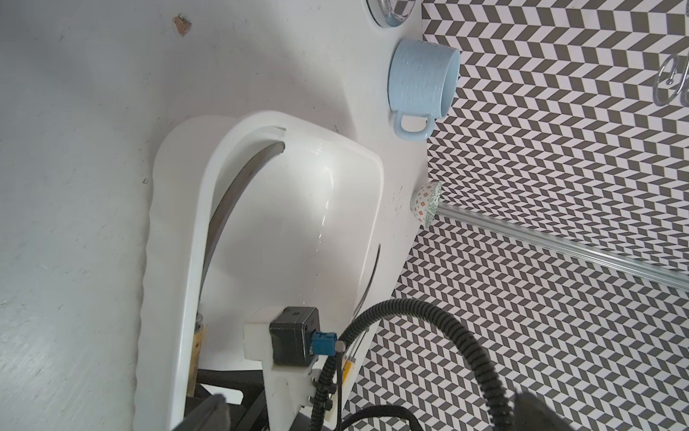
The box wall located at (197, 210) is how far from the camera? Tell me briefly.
155 mm or so.

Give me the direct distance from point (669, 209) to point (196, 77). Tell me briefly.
I'd say 873 mm.

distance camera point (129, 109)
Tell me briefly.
Somewhere near 184 mm.

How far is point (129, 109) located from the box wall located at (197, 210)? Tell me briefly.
83 mm or so.

